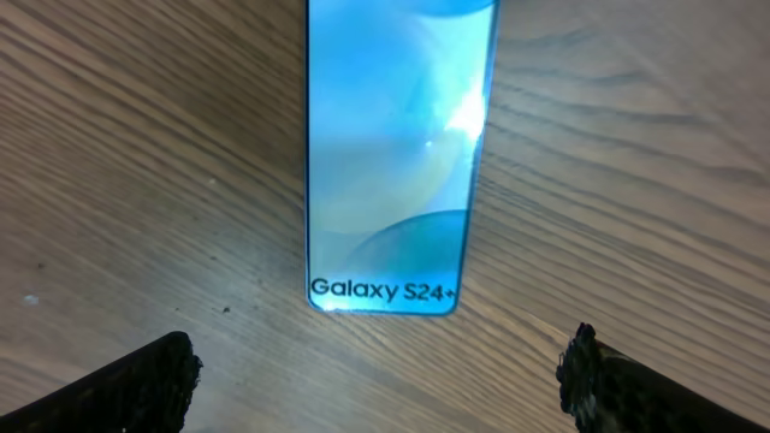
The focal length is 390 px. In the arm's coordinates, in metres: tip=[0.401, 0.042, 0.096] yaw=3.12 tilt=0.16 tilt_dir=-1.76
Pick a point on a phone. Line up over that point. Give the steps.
Phone: pixel (402, 52)
Spot straight below the gripper: (379, 233)
Error right in the image ≈ 0.009 m
Error up in the image ≈ 0.076 m
Image right, in the arm's axes = (cos(yaw), sin(yaw)) = (cos(3.12), sin(3.12)) = (-1.000, 0.022)
Image up, in the arm's axes = (-sin(yaw), cos(yaw)) = (-0.022, -1.000)
Move = error right × image right + error up × image up = 0.009 × (-1.000, 0.022) + 0.076 × (-0.022, -1.000) = (-0.011, -0.076) m
Target = tip + move = (0.401, 0.042) + (-0.011, -0.076) = (0.390, -0.034) m
Distance to move = √((-0.011)² + (-0.076)²) = 0.077 m
Already lined up (within 0.02 m)? 0.077 ≥ 0.02, so no
